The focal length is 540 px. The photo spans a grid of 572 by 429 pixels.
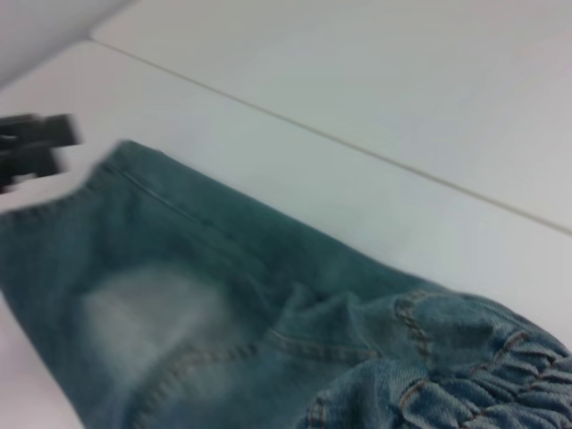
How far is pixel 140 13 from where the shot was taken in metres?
0.779

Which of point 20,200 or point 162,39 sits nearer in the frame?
point 20,200

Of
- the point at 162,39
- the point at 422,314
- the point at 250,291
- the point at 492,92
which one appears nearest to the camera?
the point at 422,314

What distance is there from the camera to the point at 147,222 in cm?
45.9

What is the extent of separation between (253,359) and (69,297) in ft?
0.541

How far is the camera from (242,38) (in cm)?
65.3

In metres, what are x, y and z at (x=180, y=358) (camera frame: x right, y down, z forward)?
(-0.072, 0.093, 0.354)

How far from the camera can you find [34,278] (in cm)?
43.9

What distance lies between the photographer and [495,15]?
554mm

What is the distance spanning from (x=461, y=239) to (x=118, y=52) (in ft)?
1.750

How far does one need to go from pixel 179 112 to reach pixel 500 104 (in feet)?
1.051

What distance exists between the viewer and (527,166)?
408 mm

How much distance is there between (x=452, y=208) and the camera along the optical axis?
1.306 ft

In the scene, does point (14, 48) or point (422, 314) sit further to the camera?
point (14, 48)

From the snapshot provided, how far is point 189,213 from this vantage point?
1.469 ft

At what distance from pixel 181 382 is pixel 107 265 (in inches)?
5.30

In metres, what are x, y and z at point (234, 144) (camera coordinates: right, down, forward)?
(-0.055, -0.068, 0.517)
